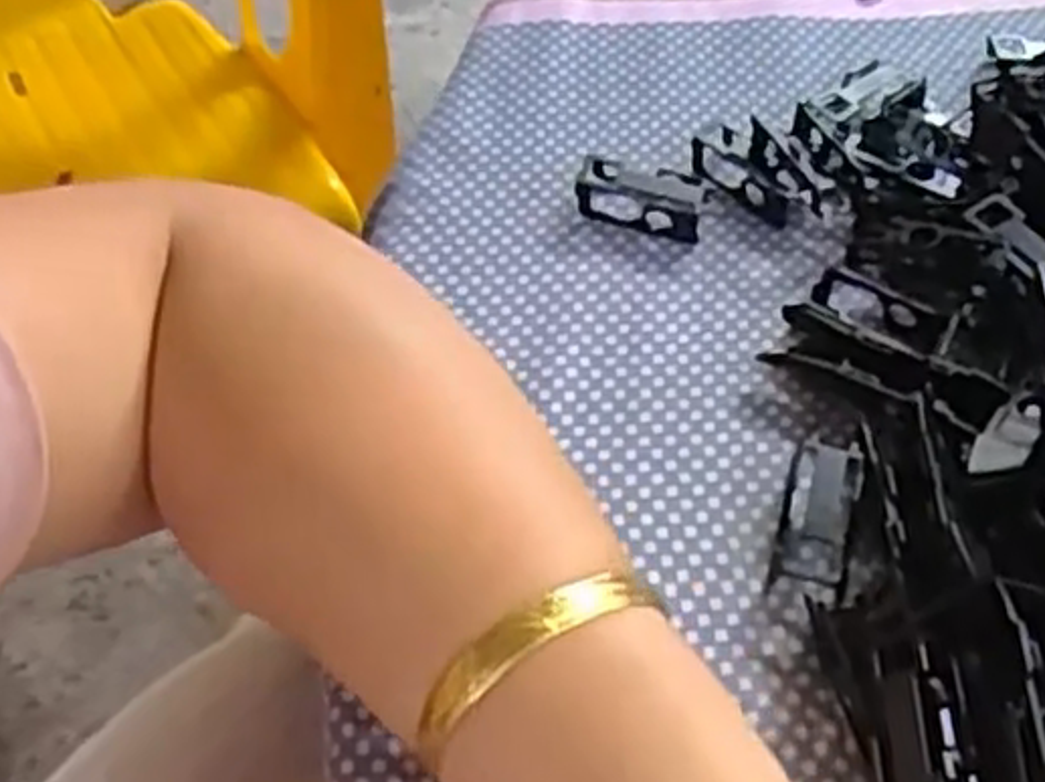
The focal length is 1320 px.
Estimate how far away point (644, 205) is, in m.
0.395
